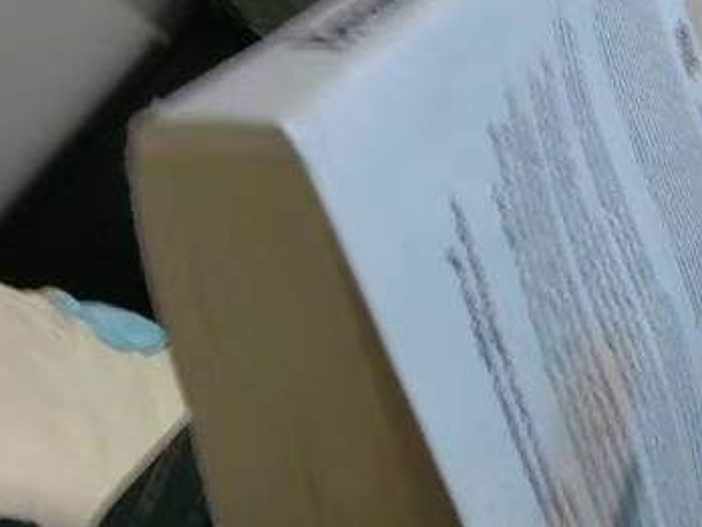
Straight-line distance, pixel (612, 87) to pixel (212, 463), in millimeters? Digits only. 80
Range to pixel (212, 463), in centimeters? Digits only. 6.8
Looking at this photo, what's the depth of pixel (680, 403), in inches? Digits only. 4.5
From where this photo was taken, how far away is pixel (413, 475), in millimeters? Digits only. 63
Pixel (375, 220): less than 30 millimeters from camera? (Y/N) N
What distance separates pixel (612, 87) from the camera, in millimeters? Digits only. 115
